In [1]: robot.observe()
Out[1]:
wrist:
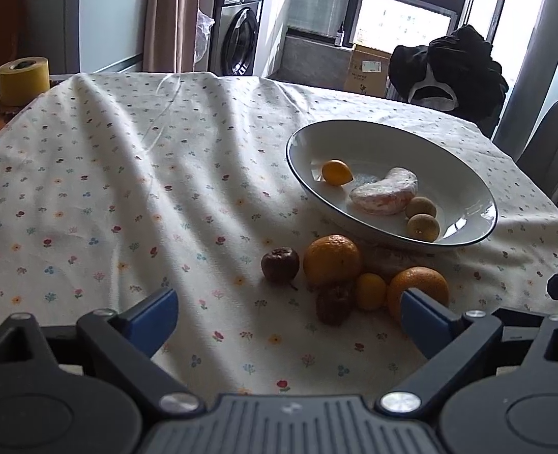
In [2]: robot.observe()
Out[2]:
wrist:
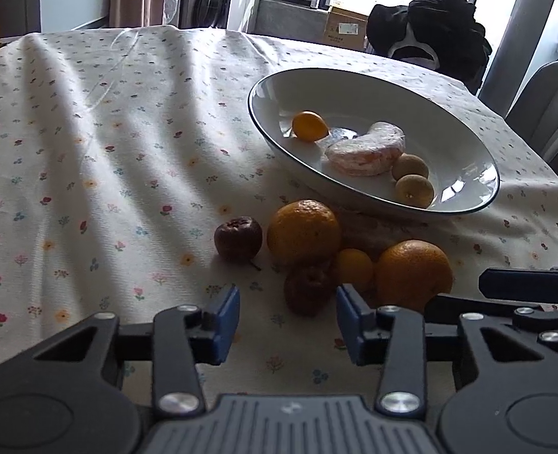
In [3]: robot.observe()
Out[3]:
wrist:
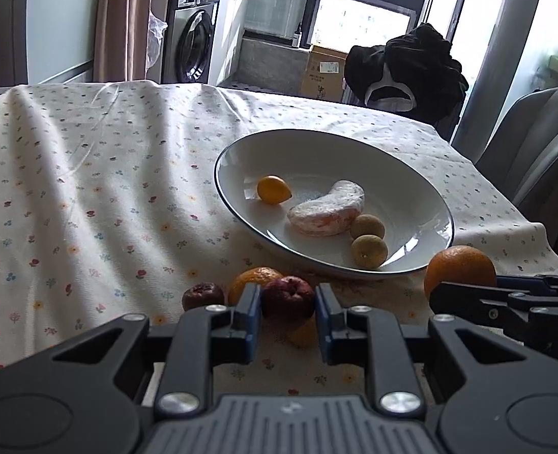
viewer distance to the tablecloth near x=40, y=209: 26.3 centimeters
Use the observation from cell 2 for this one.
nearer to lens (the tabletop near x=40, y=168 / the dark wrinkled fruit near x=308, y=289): the dark wrinkled fruit
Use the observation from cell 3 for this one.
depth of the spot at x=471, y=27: 148.2 centimeters
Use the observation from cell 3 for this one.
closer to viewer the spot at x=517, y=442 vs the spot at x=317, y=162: the spot at x=517, y=442
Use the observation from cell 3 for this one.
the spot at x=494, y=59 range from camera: 110.7 centimeters
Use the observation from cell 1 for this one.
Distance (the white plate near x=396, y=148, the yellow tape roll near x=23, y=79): 49.3 centimeters
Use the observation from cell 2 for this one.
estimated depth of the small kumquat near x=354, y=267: 19.4 centimeters
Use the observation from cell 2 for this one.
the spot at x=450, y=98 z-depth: 47.3 centimeters
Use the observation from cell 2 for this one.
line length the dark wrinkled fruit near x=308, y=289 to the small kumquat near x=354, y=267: 2.8 centimeters
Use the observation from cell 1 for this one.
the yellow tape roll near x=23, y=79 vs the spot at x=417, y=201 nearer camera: the spot at x=417, y=201
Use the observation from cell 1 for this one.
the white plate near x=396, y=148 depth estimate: 40.4 centimeters
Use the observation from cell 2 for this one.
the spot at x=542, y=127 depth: 99.4 centimeters
